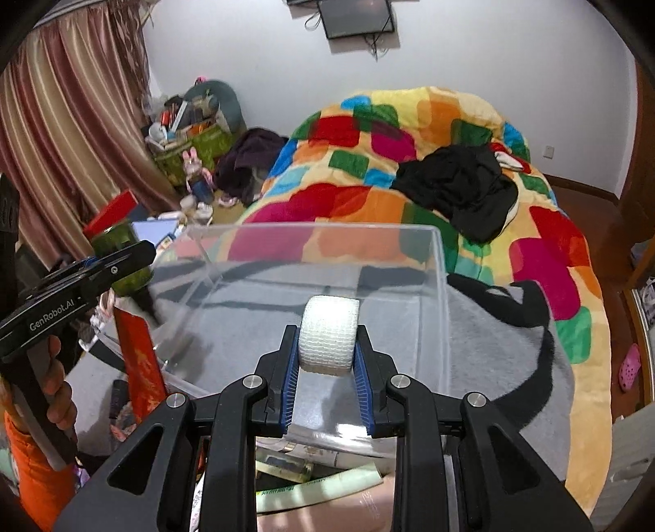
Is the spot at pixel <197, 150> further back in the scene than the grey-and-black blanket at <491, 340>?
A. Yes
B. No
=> A
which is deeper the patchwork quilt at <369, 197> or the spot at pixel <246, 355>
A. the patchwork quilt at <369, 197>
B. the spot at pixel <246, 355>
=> A
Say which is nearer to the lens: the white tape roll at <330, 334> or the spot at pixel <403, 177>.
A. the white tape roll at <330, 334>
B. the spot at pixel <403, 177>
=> A
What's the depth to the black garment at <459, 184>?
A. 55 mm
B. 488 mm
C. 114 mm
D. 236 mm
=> B
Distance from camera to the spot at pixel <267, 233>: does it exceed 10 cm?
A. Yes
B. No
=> A
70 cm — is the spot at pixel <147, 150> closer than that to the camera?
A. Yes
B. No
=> B
